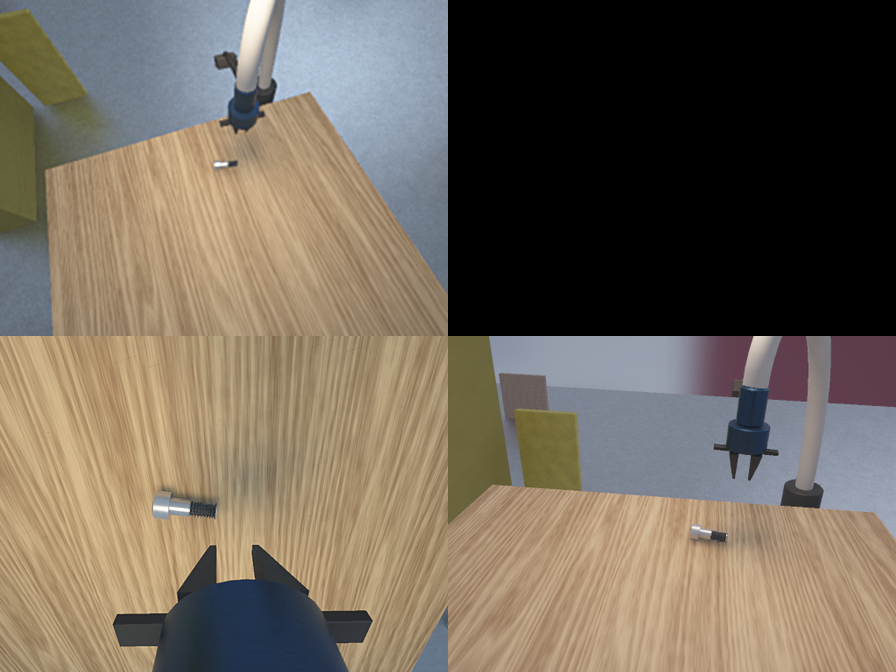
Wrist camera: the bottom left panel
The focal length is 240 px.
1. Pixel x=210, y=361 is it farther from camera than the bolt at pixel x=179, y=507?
No
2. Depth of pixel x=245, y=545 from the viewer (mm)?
303 millimetres
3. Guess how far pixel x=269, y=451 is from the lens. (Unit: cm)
24.8 centimetres
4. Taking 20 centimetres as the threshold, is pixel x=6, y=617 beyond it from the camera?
Yes
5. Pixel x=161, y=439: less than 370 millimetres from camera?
Yes
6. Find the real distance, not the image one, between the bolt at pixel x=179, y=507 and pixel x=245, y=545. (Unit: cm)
10.4 centimetres
